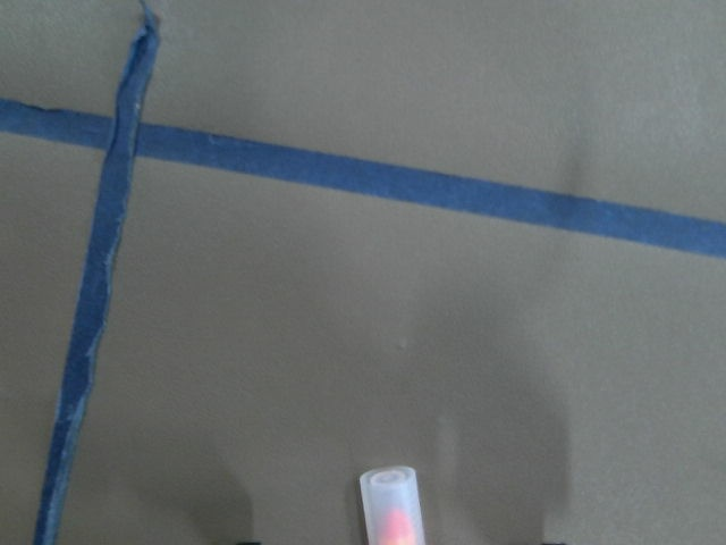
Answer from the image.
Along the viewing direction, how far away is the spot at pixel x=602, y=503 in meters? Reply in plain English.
That's 0.152 m.
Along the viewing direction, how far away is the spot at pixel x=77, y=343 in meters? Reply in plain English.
That's 0.158 m.
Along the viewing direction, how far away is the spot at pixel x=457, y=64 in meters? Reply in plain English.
That's 0.156 m.
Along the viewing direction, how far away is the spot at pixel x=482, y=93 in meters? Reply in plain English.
That's 0.156 m.
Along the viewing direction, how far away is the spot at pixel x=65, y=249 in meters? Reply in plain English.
That's 0.159 m.
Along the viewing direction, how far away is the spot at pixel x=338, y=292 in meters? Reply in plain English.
That's 0.156 m.
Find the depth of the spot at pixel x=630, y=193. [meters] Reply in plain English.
The camera is 0.153 m from the spot at pixel x=630, y=193.
